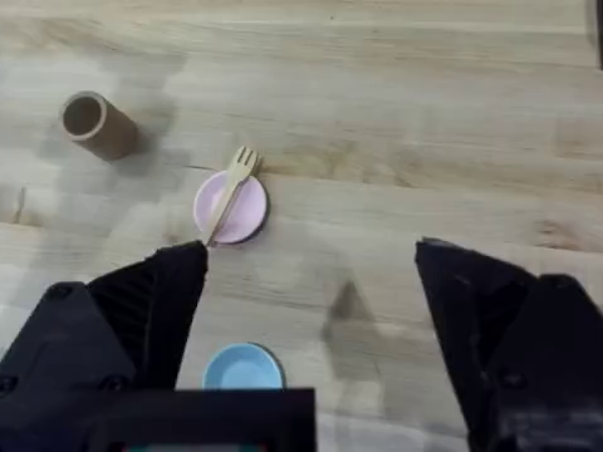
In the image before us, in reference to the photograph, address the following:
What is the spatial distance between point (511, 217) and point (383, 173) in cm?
13.0

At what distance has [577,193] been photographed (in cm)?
43.3

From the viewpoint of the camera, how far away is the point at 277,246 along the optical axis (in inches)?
18.76

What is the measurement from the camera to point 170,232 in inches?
19.75

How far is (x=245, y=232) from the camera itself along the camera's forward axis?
47.4 centimetres

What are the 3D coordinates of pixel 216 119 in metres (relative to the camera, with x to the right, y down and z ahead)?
(-0.096, -0.121, 0.522)

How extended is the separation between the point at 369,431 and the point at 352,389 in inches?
1.53

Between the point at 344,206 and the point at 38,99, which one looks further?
the point at 38,99

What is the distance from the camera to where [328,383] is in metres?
0.438

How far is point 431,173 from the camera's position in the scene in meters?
0.463

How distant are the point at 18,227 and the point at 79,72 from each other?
0.204 meters

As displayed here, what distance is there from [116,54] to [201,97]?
135 mm

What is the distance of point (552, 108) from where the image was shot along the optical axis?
45.4 centimetres

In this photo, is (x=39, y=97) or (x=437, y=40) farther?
(x=39, y=97)

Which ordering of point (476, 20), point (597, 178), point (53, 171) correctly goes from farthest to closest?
point (53, 171) > point (476, 20) > point (597, 178)

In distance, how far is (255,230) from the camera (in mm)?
475

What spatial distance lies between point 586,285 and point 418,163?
190 mm

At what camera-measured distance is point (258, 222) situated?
47.4 centimetres

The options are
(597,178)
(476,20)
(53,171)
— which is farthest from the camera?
(53,171)

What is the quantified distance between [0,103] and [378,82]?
473mm

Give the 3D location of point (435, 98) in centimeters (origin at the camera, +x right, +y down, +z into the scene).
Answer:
(14.1, -13.4, 47.9)

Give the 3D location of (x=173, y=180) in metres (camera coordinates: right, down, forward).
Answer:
(-0.142, -0.051, 0.515)

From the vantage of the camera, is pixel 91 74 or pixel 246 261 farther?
pixel 91 74
